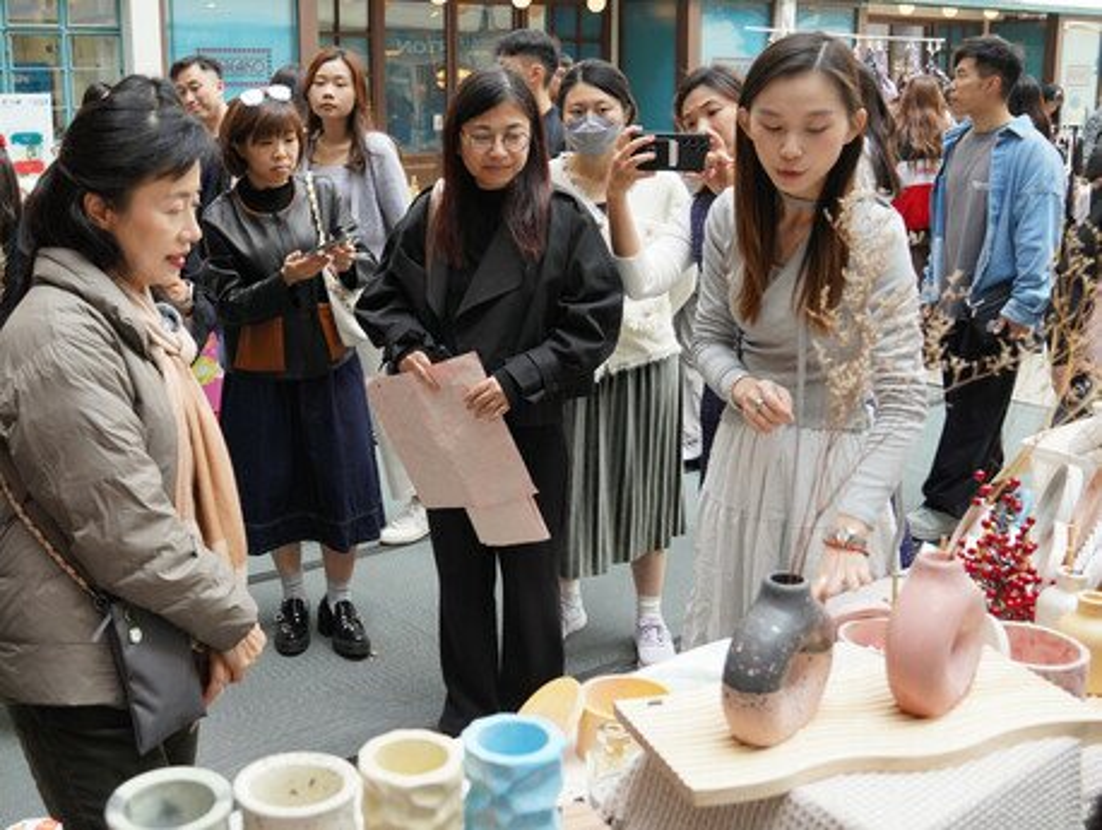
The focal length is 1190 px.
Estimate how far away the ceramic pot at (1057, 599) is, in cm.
150.7
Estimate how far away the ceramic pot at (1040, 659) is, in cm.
137.7
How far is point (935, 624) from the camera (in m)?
1.118
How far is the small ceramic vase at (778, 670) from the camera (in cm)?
104.8
